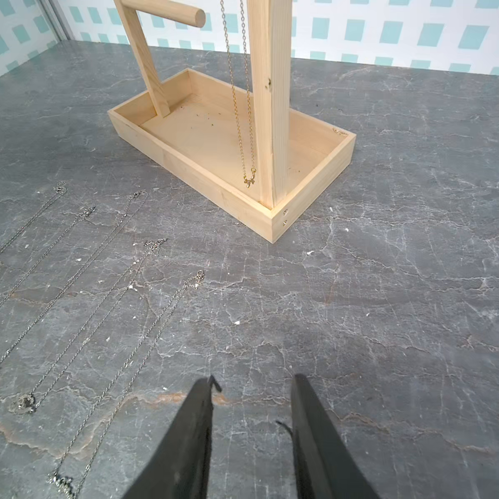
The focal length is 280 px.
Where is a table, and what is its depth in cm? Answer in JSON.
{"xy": [463, 302], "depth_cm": 23.7}
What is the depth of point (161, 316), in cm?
25.1
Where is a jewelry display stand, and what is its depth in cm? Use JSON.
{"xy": [225, 190], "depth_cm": 29.6}
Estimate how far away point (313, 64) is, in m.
0.517
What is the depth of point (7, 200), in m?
0.360
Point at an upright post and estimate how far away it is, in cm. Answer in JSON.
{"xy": [275, 108], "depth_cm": 20.8}
